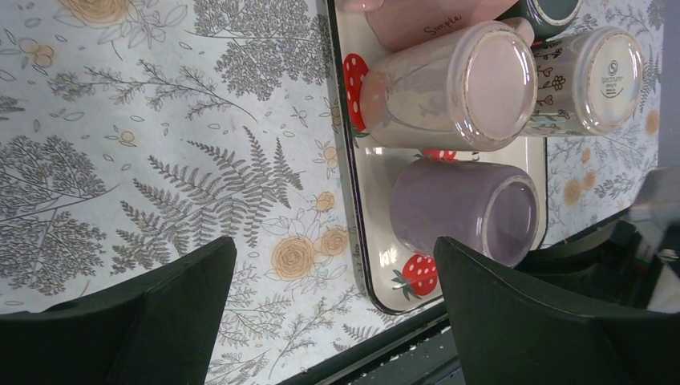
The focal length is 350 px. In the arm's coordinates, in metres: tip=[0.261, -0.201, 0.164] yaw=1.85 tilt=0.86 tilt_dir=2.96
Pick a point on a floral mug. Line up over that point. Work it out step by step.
Floral mug: pixel (589, 79)
Spot straight below the gripper: (254, 197)
Gap right in the image ~ 0.231 m
Gap up in the image ~ 0.093 m
Image right, in the arm's axes = (cos(yaw), sin(yaw)) = (cos(1.85), sin(1.85)) = (-0.276, 0.961)
Image up, in the arm's axes = (-sin(yaw), cos(yaw)) = (-0.961, -0.276)
Move = gap right * image right + gap up * image up = 0.231 * (-0.276, 0.961) + 0.093 * (-0.961, -0.276) = (-0.153, 0.196) m
Goal = tip + move = (0.261, -0.201) + (-0.153, 0.196) = (0.108, -0.005) m
Distance to move = sqrt((-0.153)**2 + 0.196**2) = 0.249 m
Already lined up (within 0.02 m)? 0.249 >= 0.02, so no
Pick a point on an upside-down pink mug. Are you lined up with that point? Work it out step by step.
Upside-down pink mug: pixel (449, 85)
Spot straight below the gripper: (254, 197)
Gap right in the image ~ 0.098 m
Gap up in the image ~ 0.079 m
Image right, in the arm's axes = (cos(yaw), sin(yaw)) = (cos(1.85), sin(1.85)) = (-0.276, 0.961)
Image up, in the arm's axes = (-sin(yaw), cos(yaw)) = (-0.961, -0.276)
Move = gap right * image right + gap up * image up = 0.098 * (-0.276, 0.961) + 0.079 * (-0.961, -0.276) = (-0.103, 0.072) m
Goal = tip + move = (0.261, -0.201) + (-0.103, 0.072) = (0.158, -0.129) m
Distance to move = sqrt((-0.103)**2 + 0.072**2) = 0.126 m
Lined up (within 0.02 m)? 0.126 >= 0.02, so no
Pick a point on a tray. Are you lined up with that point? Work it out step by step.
Tray: pixel (364, 185)
Spot straight below the gripper: (254, 197)
Gap right in the image ~ 0.101 m
Gap up in the image ~ 0.005 m
Image right, in the arm's axes = (cos(yaw), sin(yaw)) = (cos(1.85), sin(1.85)) = (-0.276, 0.961)
Image up, in the arm's axes = (-sin(yaw), cos(yaw)) = (-0.961, -0.276)
Move = gap right * image right + gap up * image up = 0.101 * (-0.276, 0.961) + 0.005 * (-0.961, -0.276) = (-0.033, 0.096) m
Goal = tip + move = (0.261, -0.201) + (-0.033, 0.096) = (0.228, -0.105) m
Distance to move = sqrt((-0.033)**2 + 0.096**2) = 0.102 m
Lined up (within 0.02 m)? 0.102 >= 0.02, so no
